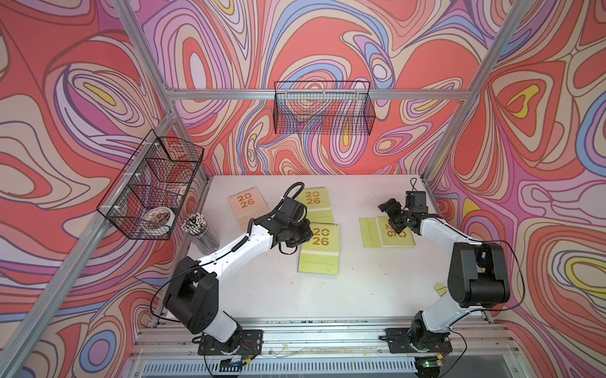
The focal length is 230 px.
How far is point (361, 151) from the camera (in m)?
1.156
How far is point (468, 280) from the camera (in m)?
0.470
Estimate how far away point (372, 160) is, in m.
1.194
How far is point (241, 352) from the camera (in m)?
0.728
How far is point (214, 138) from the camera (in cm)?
108.1
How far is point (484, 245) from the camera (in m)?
0.504
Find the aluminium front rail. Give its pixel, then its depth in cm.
(292, 348), 74.2 cm
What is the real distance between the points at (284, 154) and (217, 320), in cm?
80.4
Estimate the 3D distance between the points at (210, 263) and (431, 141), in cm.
110.0
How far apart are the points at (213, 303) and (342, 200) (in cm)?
79.0
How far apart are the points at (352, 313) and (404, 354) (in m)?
0.191
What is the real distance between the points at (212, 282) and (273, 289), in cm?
48.8
